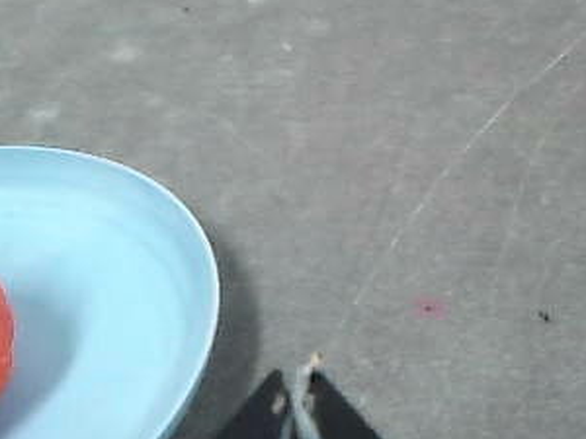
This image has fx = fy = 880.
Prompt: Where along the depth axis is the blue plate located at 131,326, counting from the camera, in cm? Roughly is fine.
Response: Approximately 30 cm.

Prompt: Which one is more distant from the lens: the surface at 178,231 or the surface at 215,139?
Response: The surface at 215,139 is deeper.

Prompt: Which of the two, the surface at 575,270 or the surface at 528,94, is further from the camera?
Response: The surface at 528,94, I'd say.

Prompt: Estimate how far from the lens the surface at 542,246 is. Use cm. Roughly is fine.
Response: It's roughly 31 cm from the lens.

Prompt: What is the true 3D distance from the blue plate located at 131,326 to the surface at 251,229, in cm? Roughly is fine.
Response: My estimate is 7 cm.

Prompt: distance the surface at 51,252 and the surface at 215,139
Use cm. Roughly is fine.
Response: It's about 10 cm.

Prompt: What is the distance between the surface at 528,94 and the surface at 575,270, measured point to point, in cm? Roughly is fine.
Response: Close to 12 cm.

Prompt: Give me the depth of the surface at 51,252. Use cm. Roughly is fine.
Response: 33 cm or so.

